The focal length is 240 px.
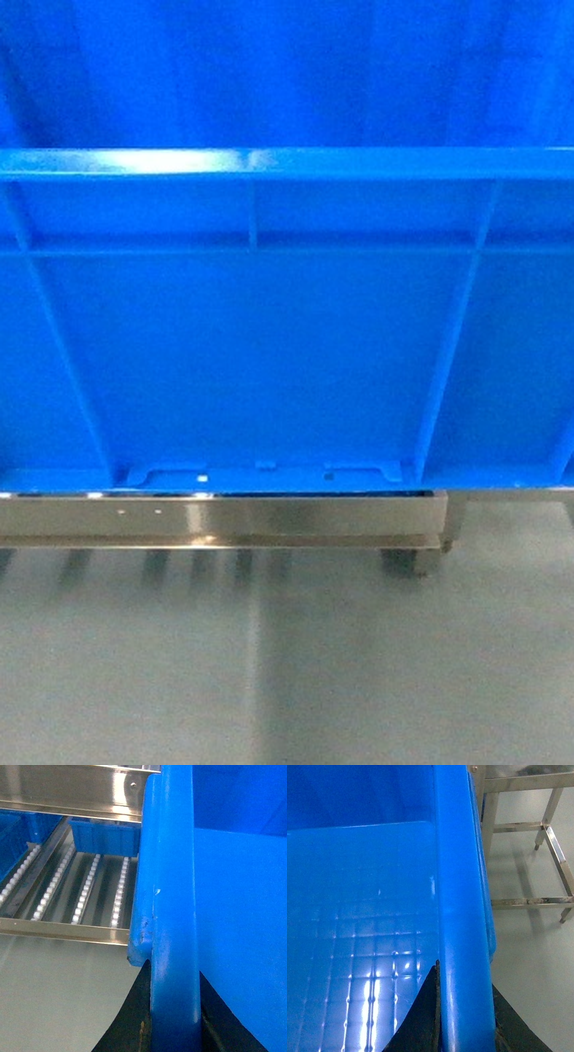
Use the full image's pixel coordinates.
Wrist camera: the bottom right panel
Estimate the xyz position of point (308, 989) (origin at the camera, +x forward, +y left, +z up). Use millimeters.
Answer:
(229, 118, -79)

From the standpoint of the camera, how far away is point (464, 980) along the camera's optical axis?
0.240 ft

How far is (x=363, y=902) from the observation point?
25.9 cm

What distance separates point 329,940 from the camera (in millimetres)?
247

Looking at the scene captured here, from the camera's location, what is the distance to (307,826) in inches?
11.88

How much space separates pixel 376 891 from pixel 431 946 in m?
0.086

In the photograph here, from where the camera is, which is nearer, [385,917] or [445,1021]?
[445,1021]

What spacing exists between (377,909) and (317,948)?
73mm

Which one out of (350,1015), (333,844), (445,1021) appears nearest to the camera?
(445,1021)

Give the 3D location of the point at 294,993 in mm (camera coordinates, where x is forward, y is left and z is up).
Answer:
(229, 132, -83)

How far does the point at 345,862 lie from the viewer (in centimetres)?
28.5

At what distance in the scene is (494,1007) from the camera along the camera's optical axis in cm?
6.8

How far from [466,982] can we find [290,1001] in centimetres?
22.2

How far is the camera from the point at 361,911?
0.834 ft

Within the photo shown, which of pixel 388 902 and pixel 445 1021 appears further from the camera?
pixel 388 902

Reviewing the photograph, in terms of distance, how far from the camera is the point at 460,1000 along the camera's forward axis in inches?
2.77

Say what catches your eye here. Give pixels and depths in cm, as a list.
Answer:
- steel stand [551, 842]: 128.6 cm

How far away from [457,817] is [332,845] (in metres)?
0.244
